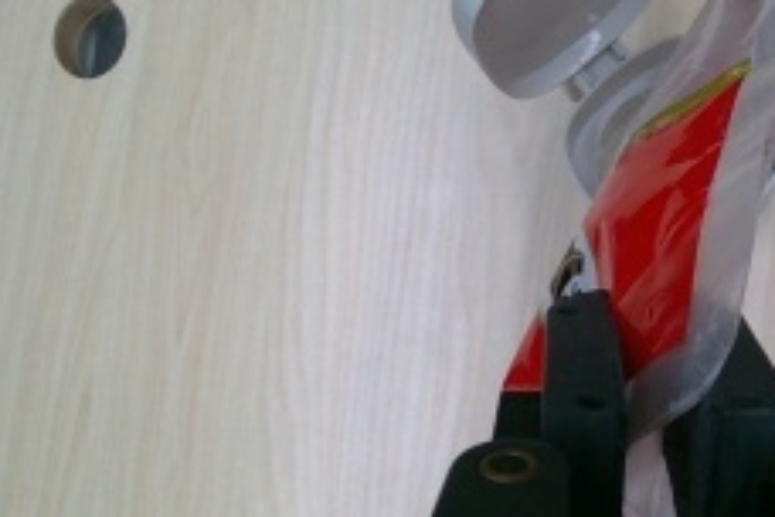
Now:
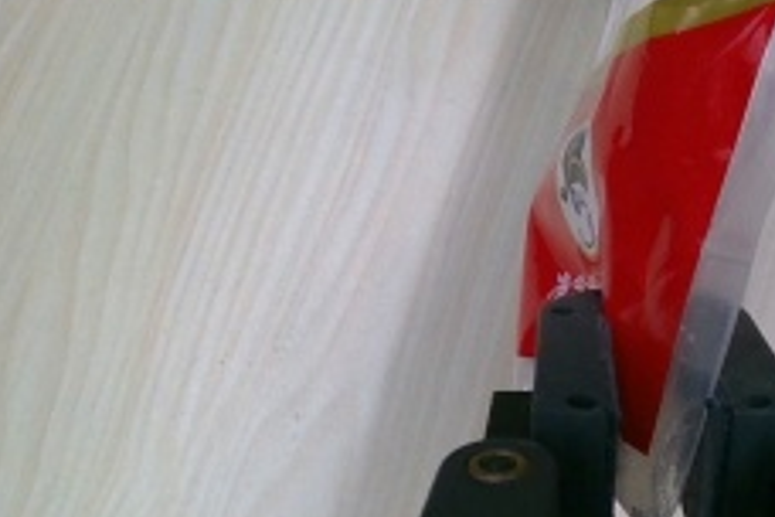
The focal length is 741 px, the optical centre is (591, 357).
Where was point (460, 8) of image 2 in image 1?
[492, 229]
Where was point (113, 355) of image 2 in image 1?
out of view
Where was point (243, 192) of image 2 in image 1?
[368, 403]
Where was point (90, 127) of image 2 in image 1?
[254, 373]
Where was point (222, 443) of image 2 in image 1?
out of view
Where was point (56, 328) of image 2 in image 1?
out of view
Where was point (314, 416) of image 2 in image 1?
out of view
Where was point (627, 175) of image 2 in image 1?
moved
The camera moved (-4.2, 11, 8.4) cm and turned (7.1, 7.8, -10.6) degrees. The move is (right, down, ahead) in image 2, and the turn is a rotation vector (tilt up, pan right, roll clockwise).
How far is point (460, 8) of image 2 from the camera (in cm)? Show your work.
Match in image 1: (492, 229)
Lens distortion: small
With the camera's turn undone = (492, 229) rotated by (-7.1, -7.8, 10.6) degrees = (407, 294)
Disparity in y = 294 - 8 = 286 px
Pixels from centre = 294 - 357 = -63 px
Depth = (focal length × move down - pixels from centre × move ahead) / disparity = (741 × 11 - (-63) × 8.4) / 286 = (8151 - (-529.2)) / 286 = 8680.2 / 286 = 30.4 cm
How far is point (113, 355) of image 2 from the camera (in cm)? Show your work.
Match in image 1: out of view, so can't triangulate
Depth by eye ≈ 28.2 cm
